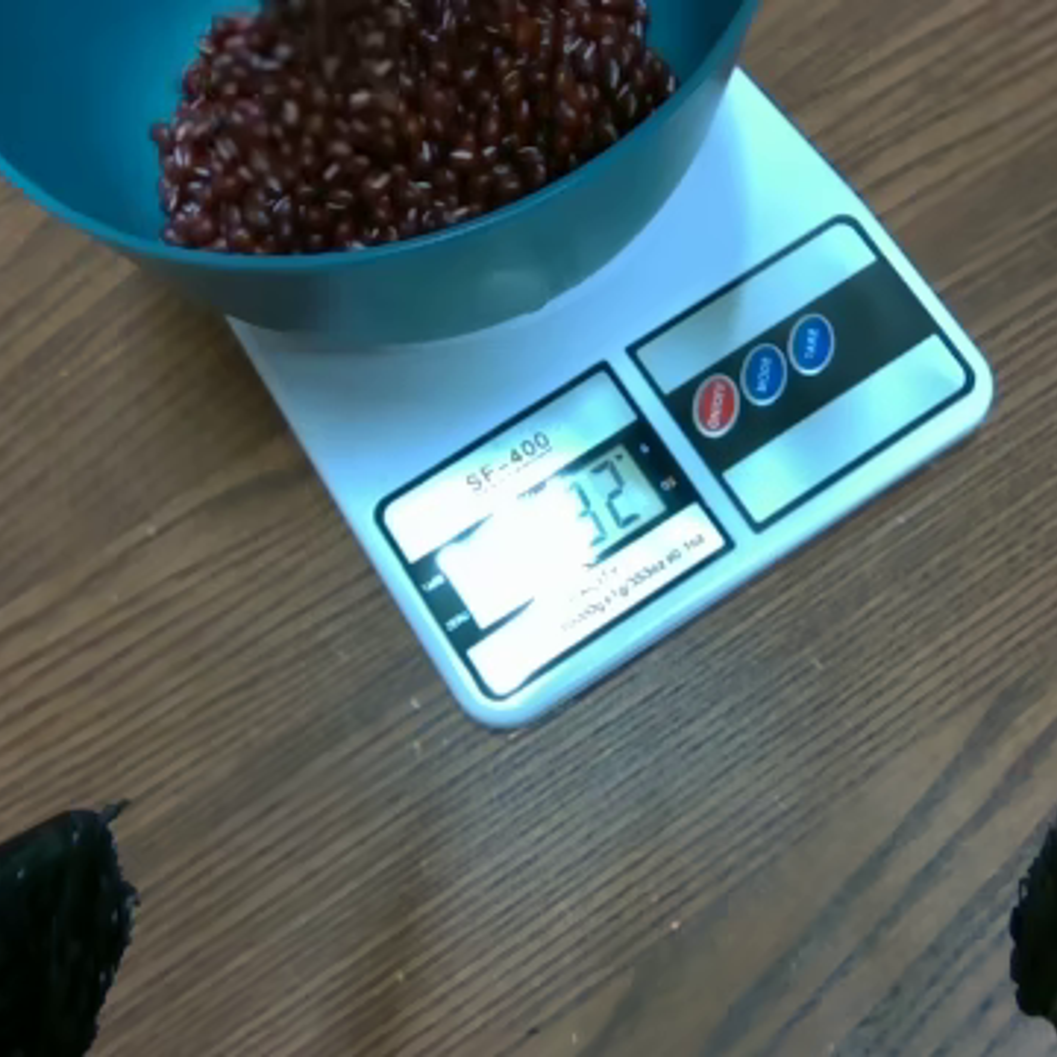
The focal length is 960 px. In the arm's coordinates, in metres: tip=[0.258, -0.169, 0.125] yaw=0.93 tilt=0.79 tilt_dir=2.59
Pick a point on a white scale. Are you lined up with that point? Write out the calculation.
White scale: pixel (330, 397)
Spot straight below the gripper: (633, 865)
Gap right in the image: about -0.075 m
Gap up in the image: about 0.109 m
Image right, in the arm's axes = (cos(yaw), sin(yaw)) = (cos(0.93), sin(0.93)) = (0.598, 0.802)
Image up, in the arm's axes = (-sin(yaw), cos(yaw)) = (-0.802, 0.598)
Move = gap right * image right + gap up * image up = -0.075 * (0.598, 0.802) + 0.109 * (-0.802, 0.598) = (-0.132, 0.005) m
Goal = tip + move = (0.258, -0.169) + (-0.132, 0.005) = (0.126, -0.164) m
Distance to move = sqrt((-0.132)^2 + 0.005^2) = 0.132 m
Lined up (within 0.02 m)? 0.132 >= 0.02, so no
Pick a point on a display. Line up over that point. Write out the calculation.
Display: pixel (585, 529)
Spot straight below the gripper: (633, 865)
Gap right in the image: about -0.011 m
Gap up in the image: about 0.074 m
Image right, in the arm's axes = (cos(yaw), sin(yaw)) = (cos(0.93), sin(0.93)) = (0.598, 0.802)
Image up, in the arm's axes = (-sin(yaw), cos(yaw)) = (-0.802, 0.598)
Move = gap right * image right + gap up * image up = -0.011 * (0.598, 0.802) + 0.074 * (-0.802, 0.598) = (-0.066, 0.035) m
Goal = tip + move = (0.258, -0.169) + (-0.066, 0.035) = (0.192, -0.134) m
Distance to move = sqrt((-0.066)^2 + 0.035^2) = 0.075 m
Already lined up (within 0.02 m)? 0.075 >= 0.02, so no
